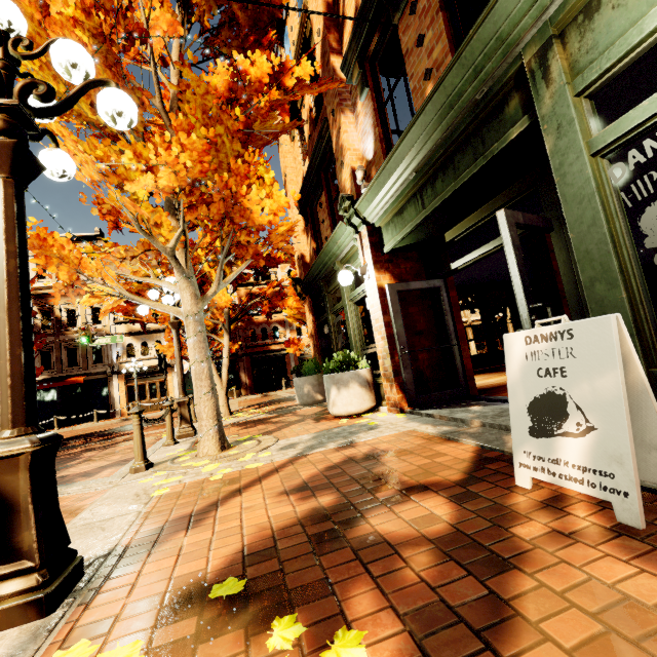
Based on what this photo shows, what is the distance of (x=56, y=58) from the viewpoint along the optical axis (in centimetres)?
214

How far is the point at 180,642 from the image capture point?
4.42ft

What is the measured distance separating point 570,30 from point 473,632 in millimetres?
3975

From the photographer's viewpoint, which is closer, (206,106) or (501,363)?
(206,106)

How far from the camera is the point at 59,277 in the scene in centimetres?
473

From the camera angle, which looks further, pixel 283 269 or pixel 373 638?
pixel 283 269

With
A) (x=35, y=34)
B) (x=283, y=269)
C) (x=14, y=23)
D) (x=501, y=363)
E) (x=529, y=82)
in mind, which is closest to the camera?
(x=14, y=23)

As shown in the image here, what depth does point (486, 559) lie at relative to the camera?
61.0 inches

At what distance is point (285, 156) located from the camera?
11.3 meters

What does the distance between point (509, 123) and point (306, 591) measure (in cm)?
413

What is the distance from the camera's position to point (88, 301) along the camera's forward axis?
18.6 feet

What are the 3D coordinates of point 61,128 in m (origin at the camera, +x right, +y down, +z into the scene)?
(-2.62, -1.96, 3.22)

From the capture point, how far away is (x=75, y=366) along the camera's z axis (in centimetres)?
2405

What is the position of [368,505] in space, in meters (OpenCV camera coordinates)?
(0.28, 1.26, 2.33)

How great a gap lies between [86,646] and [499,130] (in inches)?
187

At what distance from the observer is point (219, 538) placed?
2213mm

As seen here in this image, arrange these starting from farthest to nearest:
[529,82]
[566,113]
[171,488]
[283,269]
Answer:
[283,269] → [171,488] → [529,82] → [566,113]

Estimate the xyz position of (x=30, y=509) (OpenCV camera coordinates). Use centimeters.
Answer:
(-155, 94, 171)

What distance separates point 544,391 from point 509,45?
3085 mm

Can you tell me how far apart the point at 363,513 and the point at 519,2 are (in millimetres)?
4197

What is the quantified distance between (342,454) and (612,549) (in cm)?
264

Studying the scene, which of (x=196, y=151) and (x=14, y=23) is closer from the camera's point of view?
(x=14, y=23)

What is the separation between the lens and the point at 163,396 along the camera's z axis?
83.1 ft
